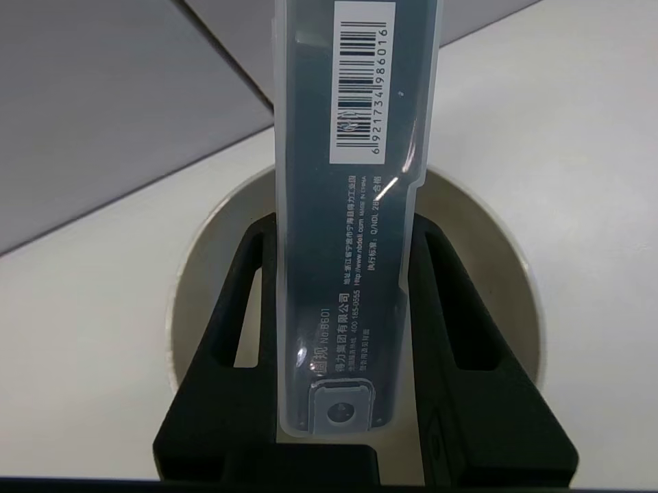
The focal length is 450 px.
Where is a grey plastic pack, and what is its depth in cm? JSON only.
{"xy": [355, 46], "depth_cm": 10.1}
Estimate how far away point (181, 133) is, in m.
0.21
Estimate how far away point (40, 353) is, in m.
0.27
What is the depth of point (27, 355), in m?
0.27
